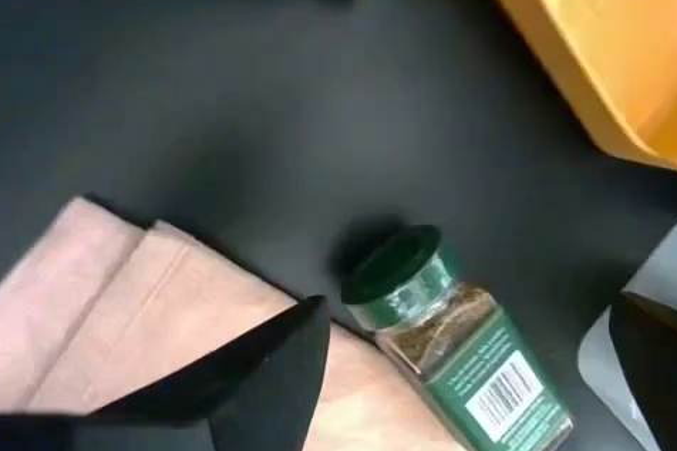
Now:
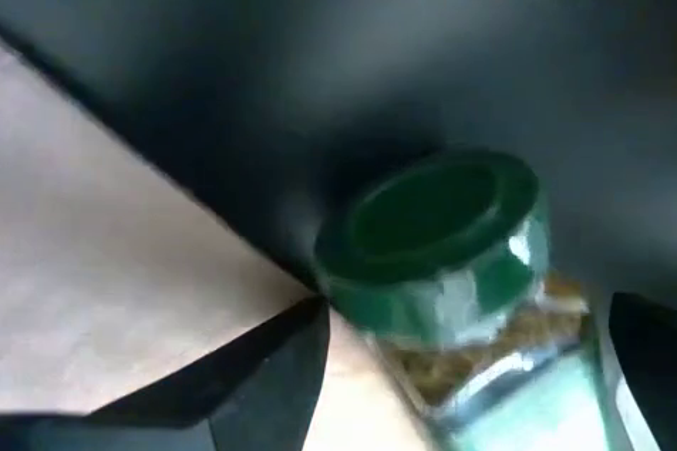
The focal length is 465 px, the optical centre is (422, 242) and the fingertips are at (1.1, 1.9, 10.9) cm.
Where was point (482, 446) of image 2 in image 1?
[453, 382]
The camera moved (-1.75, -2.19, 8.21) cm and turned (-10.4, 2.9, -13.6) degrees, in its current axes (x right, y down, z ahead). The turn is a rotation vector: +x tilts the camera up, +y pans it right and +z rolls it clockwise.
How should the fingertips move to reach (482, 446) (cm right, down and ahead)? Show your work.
In image 1: (453, 382)
Lens distortion: small
Without the rotation = (453, 382) rotated by (10.4, -2.9, 13.6) degrees = (406, 295)
Parallax in y = 295 − 446 = -151 px
Pixels from centre = 295 − 242 = 53 px
Depth = (focal length × move down − pixels from centre × move ahead) / parallax = (465 × (-2.19) − 53 × 8.21) / (-151) = (-1018.35 − 435.13) / (-151) = -1453.48 / (-151) = 9.6 cm
Right of the camera = (x − centre x) × depth / focal length = (482 − 422) × 9.6 / 465 = 1.2 cm
Down from the camera = (y − centre y) × depth / focal length = (446 − 242) × 9.6 / 465 = 4.2 cm
Offset = (right, down, depth) − fingertips = (1.2, 4.2, 9.6) − (1.1, 1.9, 10.9) = (0.1, 2.3, -1.3) cm
Between the fingers? no
